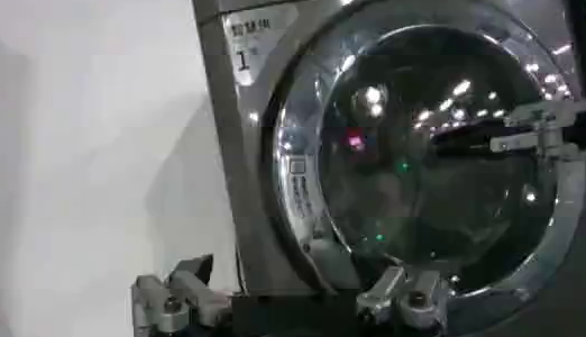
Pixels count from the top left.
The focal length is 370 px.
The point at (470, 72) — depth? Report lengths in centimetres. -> 66.1 cm
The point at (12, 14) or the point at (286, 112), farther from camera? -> the point at (12, 14)
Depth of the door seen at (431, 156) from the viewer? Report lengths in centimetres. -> 65.8 cm
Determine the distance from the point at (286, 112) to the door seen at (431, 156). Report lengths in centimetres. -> 26.6 cm
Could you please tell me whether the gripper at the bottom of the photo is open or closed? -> The gripper is open, with a gap between its two jaws.
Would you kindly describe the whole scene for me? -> A grey front-loading machine that looks like a washer or dryer stands beside a plain white surface. Its shiny glass door reflects many bright lights, and there is a label in the upper left corner of the machine. Metal gripper parts show along the bottom of the photo, and another metal mechanism is at the right edge.
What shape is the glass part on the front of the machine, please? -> Round, like a circle.
